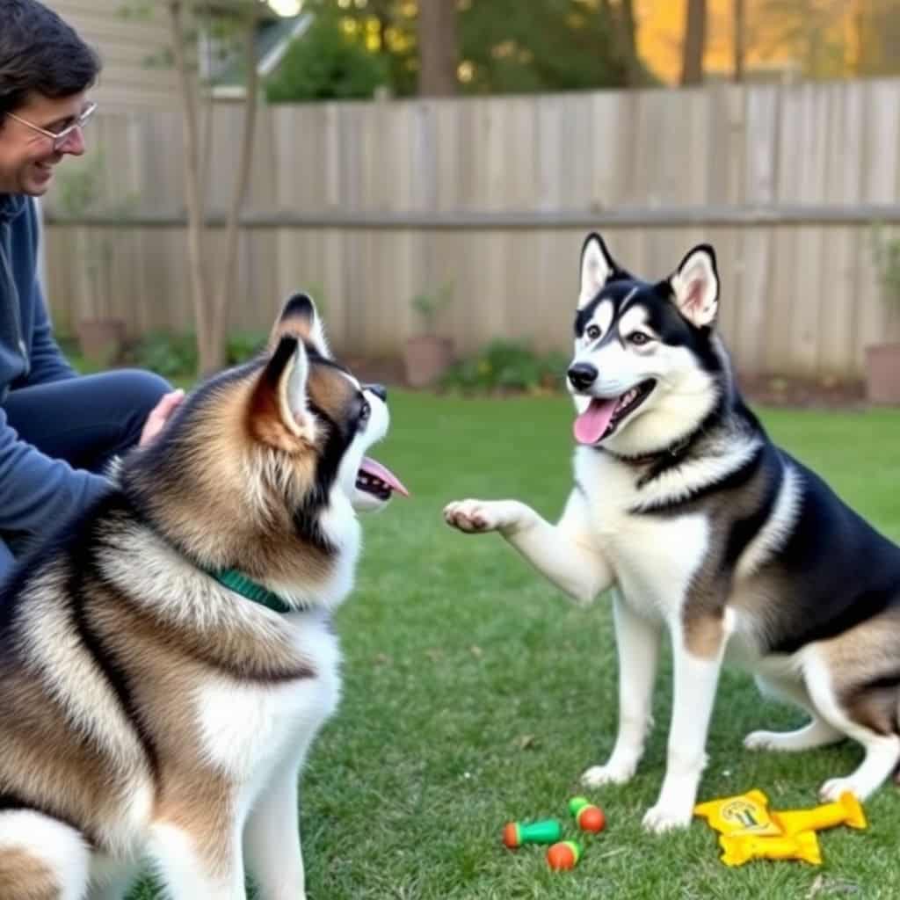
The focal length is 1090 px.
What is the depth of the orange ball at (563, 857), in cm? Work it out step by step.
Edges: (546, 855), (580, 855)
True span: about 8.5 cm
Span in the image = 580 - 546 = 34 px
Depth = focal length * true span / span in the image = 1090 * 8.5 / 34 = 272.5 cm
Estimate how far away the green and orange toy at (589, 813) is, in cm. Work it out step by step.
Edges: (585, 797), (585, 832)
True span: about 9.5 cm
Span in the image = 832 - 797 = 35 px
Depth = focal length * true span / span in the image = 1090 * 9.5 / 35 = 295.9 cm
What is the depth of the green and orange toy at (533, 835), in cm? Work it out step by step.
Edges: (502, 836), (562, 831)
True span: about 15.8 cm
Span in the image = sqrt((562 - 502)^2 + (836 - 831)^2) = 60 px
Depth = focal length * true span / span in the image = 1090 * 15.8 / 60 = 287.0 cm
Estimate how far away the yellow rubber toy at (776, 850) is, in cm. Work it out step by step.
Edges: (720, 849), (820, 847)
True span: about 25.6 cm
Span in the image = sqrt((820 - 720)^2 + (849 - 847)^2) = 100 px
Depth = focal length * true span / span in the image = 1090 * 25.6 / 100 = 279.0 cm
